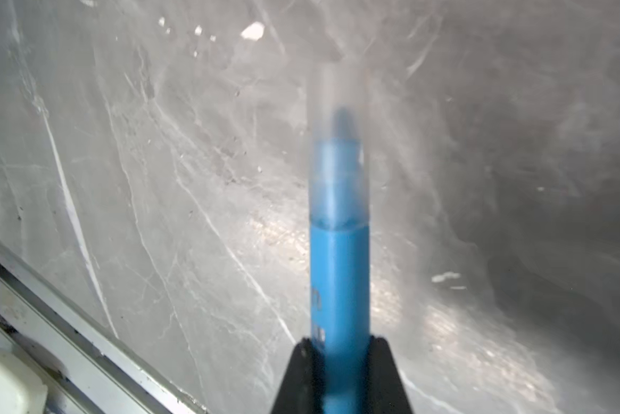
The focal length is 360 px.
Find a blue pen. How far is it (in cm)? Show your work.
Pixel: (346, 227)
Edge pixels: (311, 274), (369, 274)
Span in the image = 369 - 311 = 58 px
True span ≈ 1.3 cm
Depth = focal length · true span / span in the image = 360 · 1.3 / 58 = 8.1 cm
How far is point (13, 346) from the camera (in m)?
0.247
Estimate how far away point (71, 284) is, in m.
0.233
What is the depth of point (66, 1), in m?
0.238
